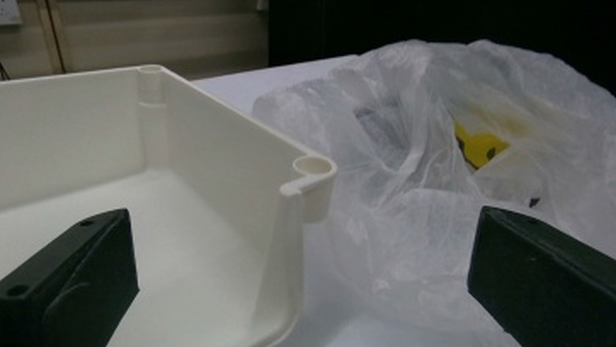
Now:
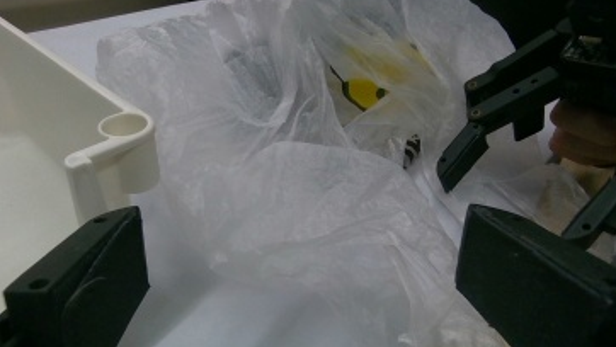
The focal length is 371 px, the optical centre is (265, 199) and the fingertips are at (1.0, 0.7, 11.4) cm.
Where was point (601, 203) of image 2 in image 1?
out of view
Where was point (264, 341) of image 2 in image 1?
out of view
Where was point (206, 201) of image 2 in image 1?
[369, 233]
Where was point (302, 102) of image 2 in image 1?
[432, 154]
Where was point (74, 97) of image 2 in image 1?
[248, 141]
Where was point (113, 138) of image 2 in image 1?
[309, 175]
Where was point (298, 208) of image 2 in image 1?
[453, 246]
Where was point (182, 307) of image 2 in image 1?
[327, 332]
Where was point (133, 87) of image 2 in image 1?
[295, 136]
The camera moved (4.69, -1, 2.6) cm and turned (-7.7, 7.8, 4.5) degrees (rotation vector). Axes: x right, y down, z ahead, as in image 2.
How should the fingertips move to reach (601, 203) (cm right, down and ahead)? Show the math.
In image 1: out of view, so can't triangulate
Depth ≈ 17.5 cm
Right of the camera ≈ 16.0 cm
Down from the camera ≈ 0.2 cm
Offset = (right, down, depth) - fingertips = (16.0, 0.2, 17.5) - (1.0, 0.7, 11.4) = (15.0, -0.5, 6.1) cm
Between the fingers? no
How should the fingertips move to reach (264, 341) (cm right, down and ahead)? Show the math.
In image 1: out of view, so can't triangulate
Depth ≈ 16.3 cm
Right of the camera = (x - centre x) * depth / focal length = (264 - 265) * 16.3 / 371 = 0.0 cm
Down from the camera = (y - centre y) * depth / focal length = (341 - 199) * 16.3 / 371 = 6.2 cm
Offset = (right, down, depth) - fingertips = (0.0, 6.2, 16.3) - (1.0, 0.7, 11.4) = (-1.0, 5.5, 4.9) cm
Between the fingers? no
